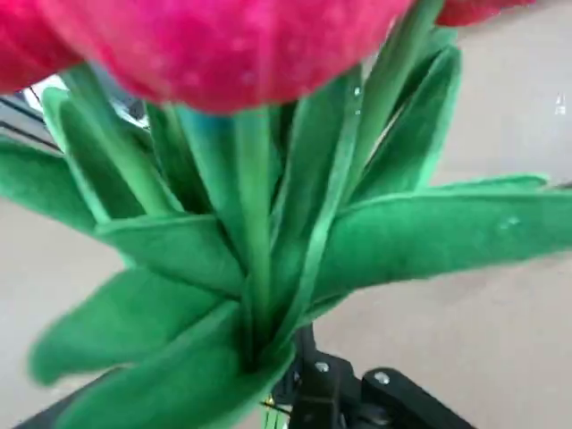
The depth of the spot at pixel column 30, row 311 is 0.622 meters.
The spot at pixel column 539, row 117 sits 0.641 meters from the camera.
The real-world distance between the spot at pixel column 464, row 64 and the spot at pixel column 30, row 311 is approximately 0.931 meters.
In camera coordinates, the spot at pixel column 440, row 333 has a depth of 0.602 meters.
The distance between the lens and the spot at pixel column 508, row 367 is 0.591 meters.
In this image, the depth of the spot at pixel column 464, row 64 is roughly 0.658 meters.
